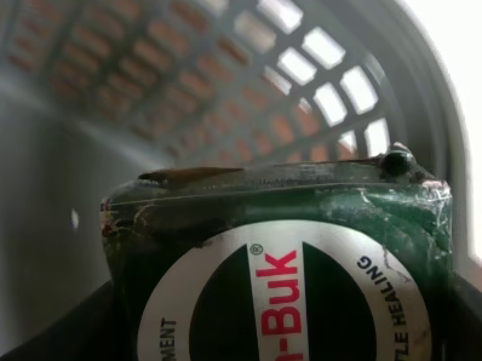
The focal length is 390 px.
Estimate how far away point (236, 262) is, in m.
0.068
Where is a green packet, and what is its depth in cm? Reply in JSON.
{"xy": [280, 262], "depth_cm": 6.8}
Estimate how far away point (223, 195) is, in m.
0.067
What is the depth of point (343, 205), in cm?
6.7
